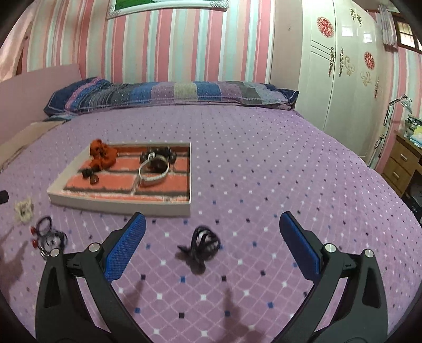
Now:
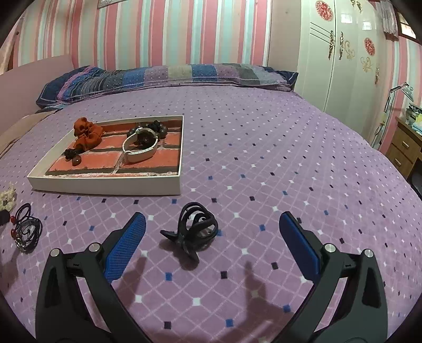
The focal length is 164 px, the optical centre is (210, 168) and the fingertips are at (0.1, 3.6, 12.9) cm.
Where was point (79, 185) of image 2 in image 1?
[100, 204]
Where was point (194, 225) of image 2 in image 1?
[202, 242]
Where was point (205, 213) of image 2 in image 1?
[211, 233]
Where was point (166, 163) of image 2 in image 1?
[177, 188]
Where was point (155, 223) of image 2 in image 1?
[171, 239]
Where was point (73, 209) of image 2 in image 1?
[97, 226]
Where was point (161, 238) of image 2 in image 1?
[176, 250]
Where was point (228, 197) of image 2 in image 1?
[228, 219]
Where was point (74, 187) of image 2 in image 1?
[95, 206]
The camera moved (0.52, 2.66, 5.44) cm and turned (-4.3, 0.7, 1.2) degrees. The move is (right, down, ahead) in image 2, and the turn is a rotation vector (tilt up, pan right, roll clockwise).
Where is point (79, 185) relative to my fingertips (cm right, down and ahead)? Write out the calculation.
Match in image 1: (100, 204)
Lens distortion: too large to triangulate
Depth ≈ 18.6 cm
Right of the camera ≈ -19.7 cm
Down from the camera ≈ 2.6 cm
Offset = (right, down, depth) - fingertips = (-19.7, 2.6, 18.6) - (0.1, 3.6, 12.9) = (-19.8, -1.0, 5.7) cm
Would closing now pinch that exact spot? no
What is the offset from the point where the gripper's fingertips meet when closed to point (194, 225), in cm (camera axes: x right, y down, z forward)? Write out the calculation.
Match in image 1: (202, 242)
Lens distortion: small
Corrected for the turn = (202, 242) rotated by (4.3, -0.7, -1.2) degrees = (202, 228)
Shift in x = 202 - 194 = 8 px, too small to triangulate
Depth ≈ 13.2 cm
Right of the camera ≈ -1.4 cm
Down from the camera ≈ 4.8 cm
Offset = (right, down, depth) - fingertips = (-1.4, 4.8, 13.2) - (0.1, 3.6, 12.9) = (-1.5, 1.2, 0.3) cm
Would closing now pinch that exact spot? maybe
